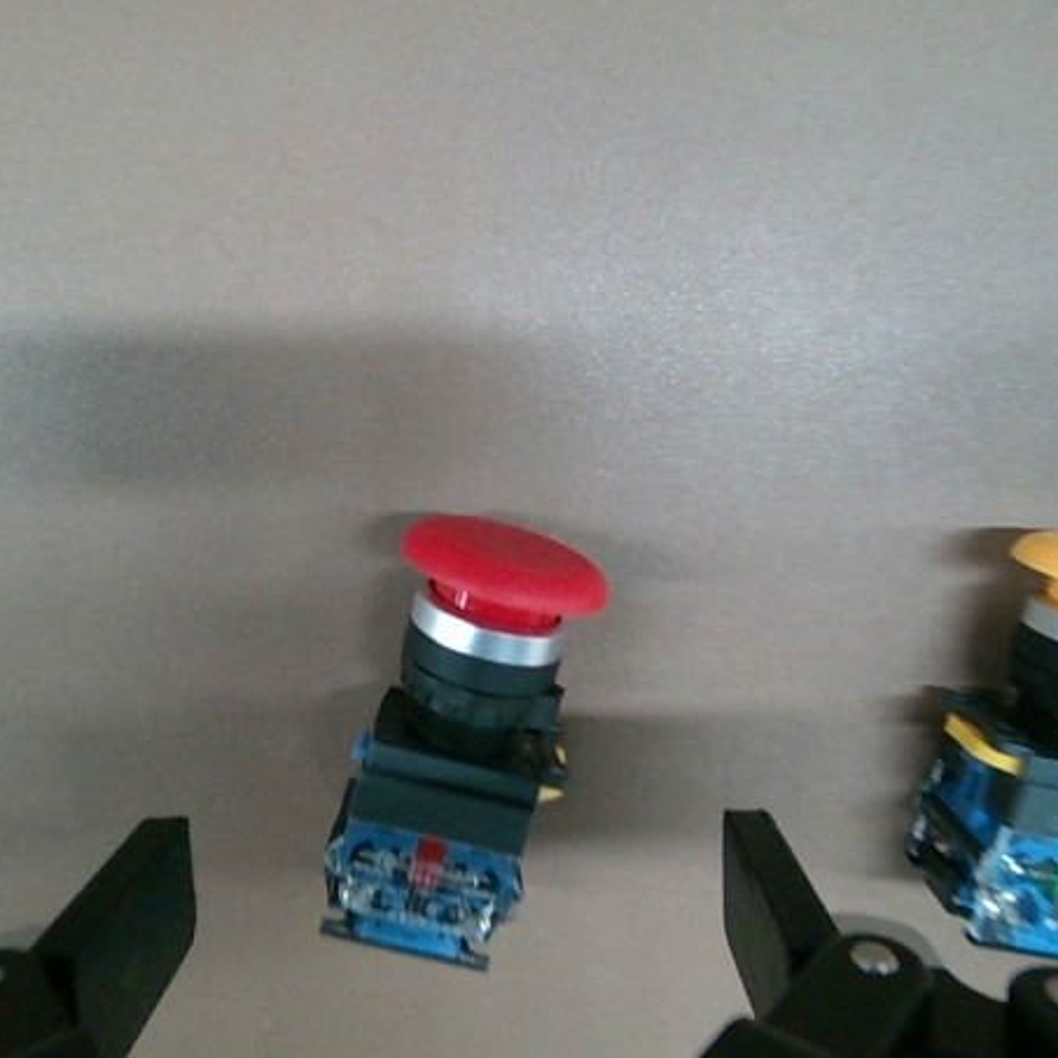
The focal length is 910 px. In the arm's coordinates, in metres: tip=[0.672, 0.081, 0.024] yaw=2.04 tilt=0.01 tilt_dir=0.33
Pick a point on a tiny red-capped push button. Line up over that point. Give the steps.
Tiny red-capped push button: at (503, 578)
Where the gripper would land: (457, 830)
Error right in the image ≈ 0.010 m
Error up in the image ≈ 0.048 m
Image right, in the arm's axes = (cos(yaw), sin(yaw)) = (cos(2.04), sin(2.04)) = (-0.452, 0.892)
Image up, in the arm's axes = (-sin(yaw), cos(yaw)) = (-0.892, -0.452)
Move = error right × image right + error up × image up = 0.010 × (-0.452, 0.892) + 0.048 × (-0.892, -0.452) = (-0.047, -0.013) m
New position = tip + move = (0.672, 0.081) + (-0.047, -0.013) = (0.625, 0.068) m
Distance to move = √((-0.047)² + (-0.013)²) = 0.049 m
Lined up to begin with (within 0.02 m)? 0.049 ≥ 0.02, so no
